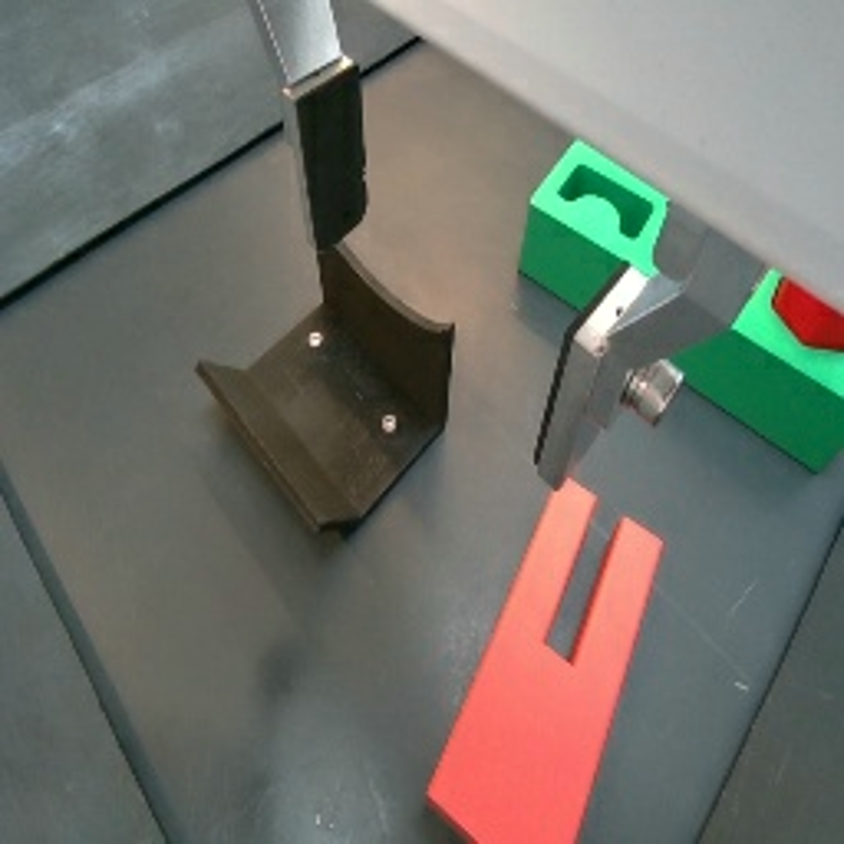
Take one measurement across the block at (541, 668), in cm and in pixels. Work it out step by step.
True size ≈ 6.4 cm
Edges: (489, 648), (617, 699)
Apparent size = sqrt((617 - 489)^2 + (699 - 648)^2) = 138 px
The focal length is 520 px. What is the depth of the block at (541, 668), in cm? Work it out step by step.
Distance from the camera = focal length * true size / apparent size = 520 * 6.4 / 138 = 24.1 cm
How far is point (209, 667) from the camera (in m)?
0.28
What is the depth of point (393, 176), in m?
0.46
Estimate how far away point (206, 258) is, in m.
0.41
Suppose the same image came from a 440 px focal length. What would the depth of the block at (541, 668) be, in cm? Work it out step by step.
Distance from the camera = focal length * true size / apparent size = 440 * 6.4 / 138 = 20.4 cm
